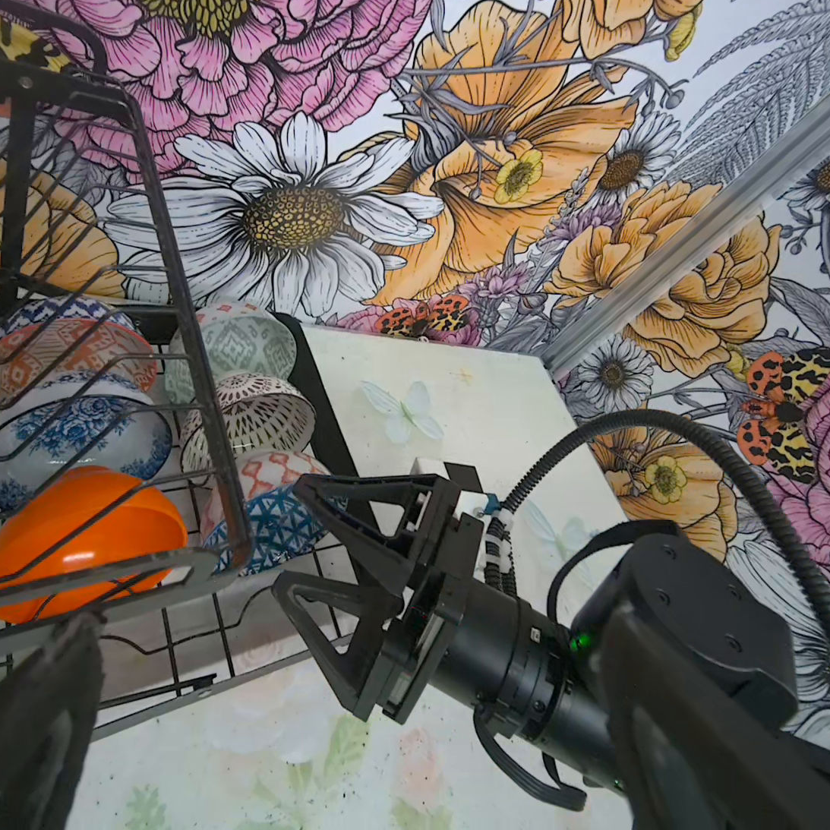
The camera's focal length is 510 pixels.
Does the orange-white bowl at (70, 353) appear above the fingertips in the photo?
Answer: yep
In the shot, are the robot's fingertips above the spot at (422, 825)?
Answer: yep
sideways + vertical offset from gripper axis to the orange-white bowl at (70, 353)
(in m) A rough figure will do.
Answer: 0.19m to the left, 0.06m down
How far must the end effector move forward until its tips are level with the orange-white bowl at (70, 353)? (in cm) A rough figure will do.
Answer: 24cm
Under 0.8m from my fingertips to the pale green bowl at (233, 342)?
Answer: yep
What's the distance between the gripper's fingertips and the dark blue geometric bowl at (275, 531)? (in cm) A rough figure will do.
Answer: 33cm
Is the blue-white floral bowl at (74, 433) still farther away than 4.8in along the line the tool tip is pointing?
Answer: yep
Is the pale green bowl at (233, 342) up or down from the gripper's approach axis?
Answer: down
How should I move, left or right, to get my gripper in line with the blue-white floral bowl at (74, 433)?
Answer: left
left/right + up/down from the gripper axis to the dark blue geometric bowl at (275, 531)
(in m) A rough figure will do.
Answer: 0.06m to the left, 0.21m down
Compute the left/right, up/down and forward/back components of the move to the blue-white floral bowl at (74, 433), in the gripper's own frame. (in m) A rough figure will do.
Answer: 0.20m to the left, 0.12m down, 0.25m forward
